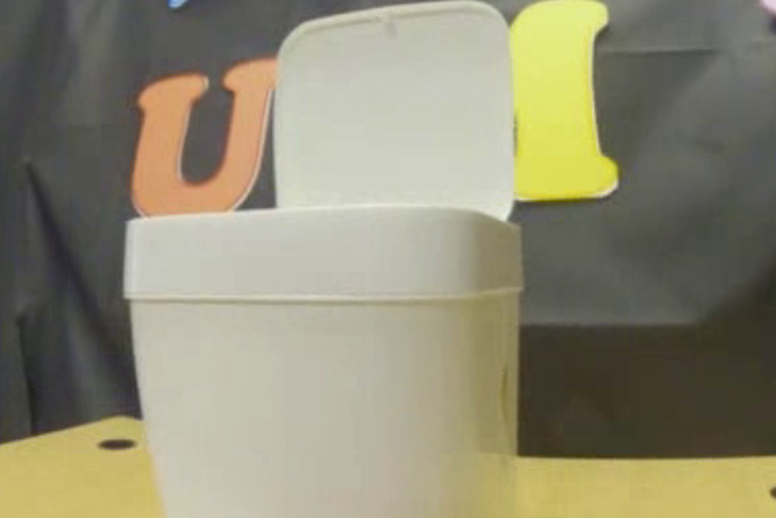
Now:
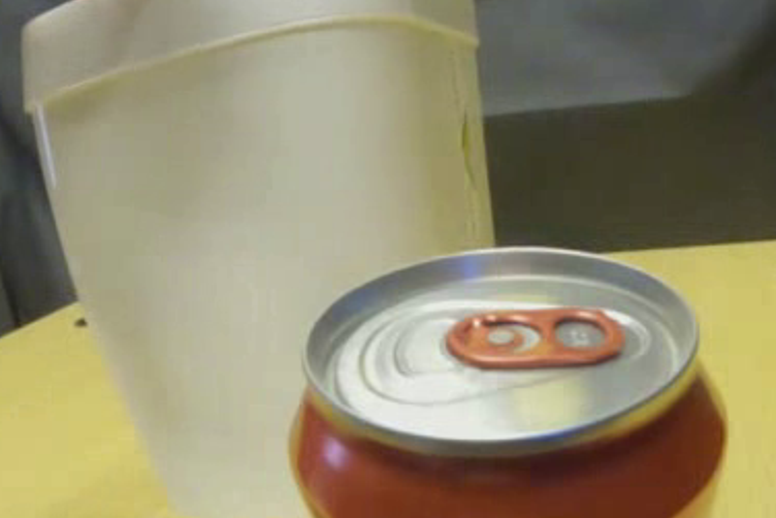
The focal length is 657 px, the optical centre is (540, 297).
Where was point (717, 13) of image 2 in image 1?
[738, 240]
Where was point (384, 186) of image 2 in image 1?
[431, 439]
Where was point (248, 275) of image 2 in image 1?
[305, 492]
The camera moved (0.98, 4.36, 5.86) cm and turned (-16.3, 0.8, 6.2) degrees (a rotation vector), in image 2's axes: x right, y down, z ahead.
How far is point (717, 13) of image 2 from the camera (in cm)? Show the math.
Match in image 1: (738, 240)
Lens distortion: too large to triangulate
Depth ~ 62.7 cm
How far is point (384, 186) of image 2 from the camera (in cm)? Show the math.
Match in image 1: (431, 439)
Lens distortion: too large to triangulate
Depth ~ 25.1 cm
